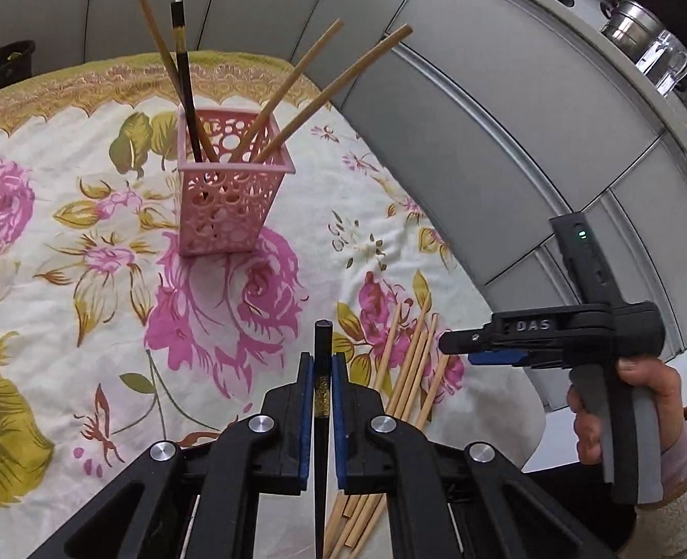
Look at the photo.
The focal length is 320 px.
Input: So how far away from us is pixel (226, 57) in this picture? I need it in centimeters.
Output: 42.3
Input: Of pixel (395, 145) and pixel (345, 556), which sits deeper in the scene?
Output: pixel (395, 145)
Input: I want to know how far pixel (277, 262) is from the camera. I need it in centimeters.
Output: 27.9
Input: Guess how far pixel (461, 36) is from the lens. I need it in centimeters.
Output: 58.5
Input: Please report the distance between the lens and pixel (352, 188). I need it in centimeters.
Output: 38.3
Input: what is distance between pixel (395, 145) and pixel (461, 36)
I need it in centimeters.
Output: 39.3
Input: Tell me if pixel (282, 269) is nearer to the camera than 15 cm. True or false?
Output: false
